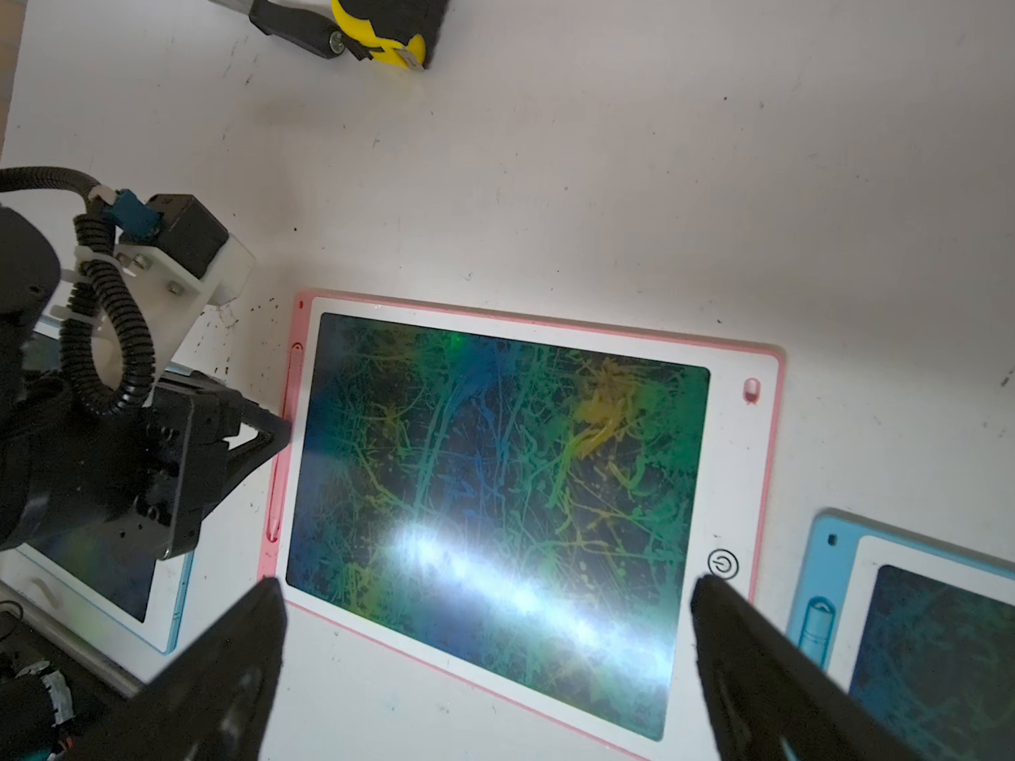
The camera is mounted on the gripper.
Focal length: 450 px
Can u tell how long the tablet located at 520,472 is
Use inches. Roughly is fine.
Roughly 11 in.
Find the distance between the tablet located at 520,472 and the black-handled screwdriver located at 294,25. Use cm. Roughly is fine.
Roughly 30 cm.
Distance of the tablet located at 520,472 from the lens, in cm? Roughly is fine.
Roughly 25 cm.
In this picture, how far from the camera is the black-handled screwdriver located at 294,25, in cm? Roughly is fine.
Roughly 30 cm.
